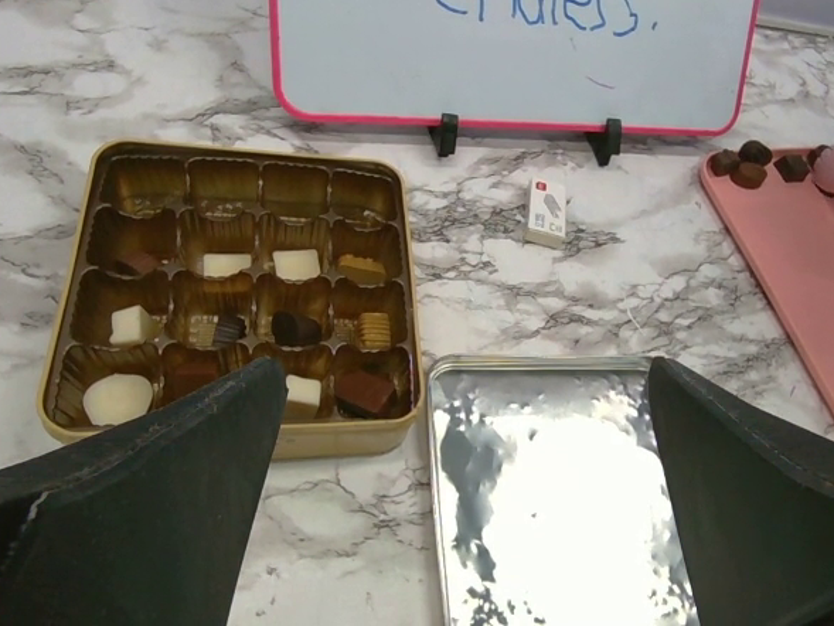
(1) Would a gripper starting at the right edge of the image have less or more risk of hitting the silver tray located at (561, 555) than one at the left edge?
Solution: More.
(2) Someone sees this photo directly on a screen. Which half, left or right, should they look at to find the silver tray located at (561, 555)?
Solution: Right.
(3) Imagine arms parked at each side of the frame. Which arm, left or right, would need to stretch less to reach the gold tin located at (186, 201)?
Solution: Left.
